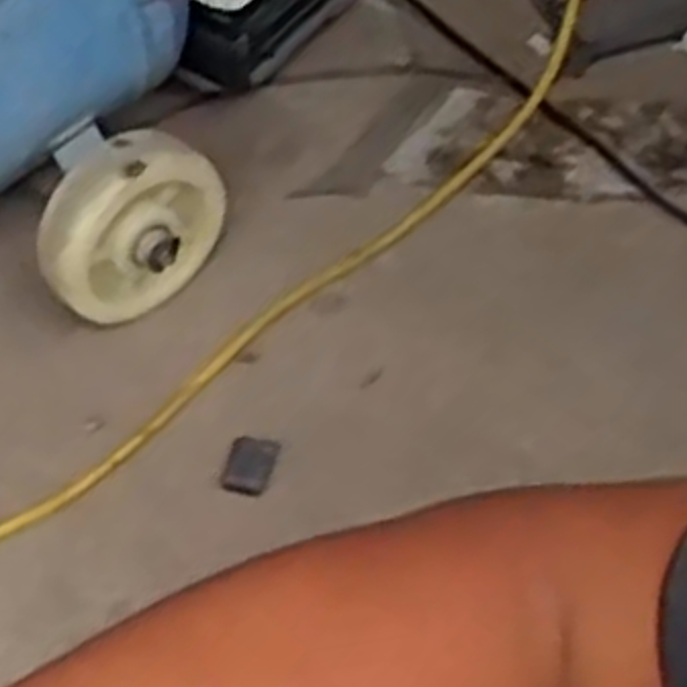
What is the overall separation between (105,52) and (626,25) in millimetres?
364

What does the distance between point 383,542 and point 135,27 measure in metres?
0.597

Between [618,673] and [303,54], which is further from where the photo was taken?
[303,54]

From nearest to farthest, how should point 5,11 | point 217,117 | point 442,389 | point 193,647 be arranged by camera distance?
point 193,647
point 5,11
point 442,389
point 217,117

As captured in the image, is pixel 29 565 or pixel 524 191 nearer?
pixel 29 565

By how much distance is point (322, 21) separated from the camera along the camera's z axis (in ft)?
3.315

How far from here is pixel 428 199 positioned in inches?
39.09

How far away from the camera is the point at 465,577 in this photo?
34.1 centimetres

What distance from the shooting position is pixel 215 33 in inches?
37.60

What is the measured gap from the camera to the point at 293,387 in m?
0.915

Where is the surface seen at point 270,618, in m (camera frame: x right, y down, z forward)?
(-0.017, 0.064, 0.326)

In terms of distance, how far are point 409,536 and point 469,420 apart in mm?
544

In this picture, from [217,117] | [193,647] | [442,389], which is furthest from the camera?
[217,117]

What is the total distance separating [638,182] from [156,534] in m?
0.384

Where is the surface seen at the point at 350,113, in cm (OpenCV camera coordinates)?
(0.4, -15.9, 101.1)

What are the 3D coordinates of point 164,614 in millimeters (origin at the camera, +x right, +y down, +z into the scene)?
(-41, 62, 321)

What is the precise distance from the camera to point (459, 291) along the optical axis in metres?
0.939

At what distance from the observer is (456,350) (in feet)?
2.987

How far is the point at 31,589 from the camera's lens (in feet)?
2.863

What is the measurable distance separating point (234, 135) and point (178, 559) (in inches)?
12.16

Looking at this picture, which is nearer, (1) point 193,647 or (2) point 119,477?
(1) point 193,647

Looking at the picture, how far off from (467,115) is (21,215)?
1.014ft

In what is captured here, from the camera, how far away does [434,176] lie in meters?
0.997
